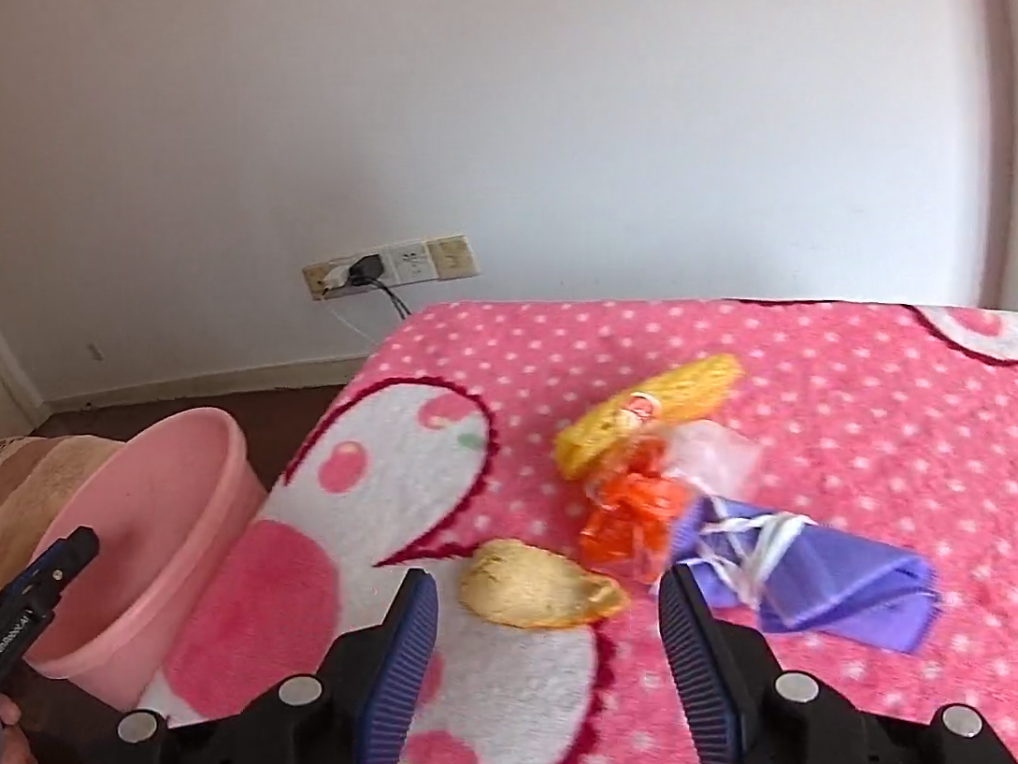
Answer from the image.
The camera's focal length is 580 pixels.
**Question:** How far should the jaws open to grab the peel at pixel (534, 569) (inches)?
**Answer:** The real-world width of the peel at pixel (534, 569) is close to 1.2 inches.

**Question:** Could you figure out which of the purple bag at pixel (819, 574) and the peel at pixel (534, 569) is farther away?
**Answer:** Out of the purple bag at pixel (819, 574) and the peel at pixel (534, 569), the one further from the camera is the peel.

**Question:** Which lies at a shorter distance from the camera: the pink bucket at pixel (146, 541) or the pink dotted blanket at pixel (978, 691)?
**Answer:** Weighing the pink bucket at pixel (146, 541) against the pink dotted blanket at pixel (978, 691) for camera distance, the nearer is the pink dotted blanket.

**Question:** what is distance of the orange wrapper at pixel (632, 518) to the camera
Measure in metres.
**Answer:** In this image, the depth of the orange wrapper at pixel (632, 518) is roughly 0.194 metres.

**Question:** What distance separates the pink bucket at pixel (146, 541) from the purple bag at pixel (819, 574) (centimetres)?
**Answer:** Measured point to point, the pink bucket at pixel (146, 541) and the purple bag at pixel (819, 574) are 46.9 centimetres apart.

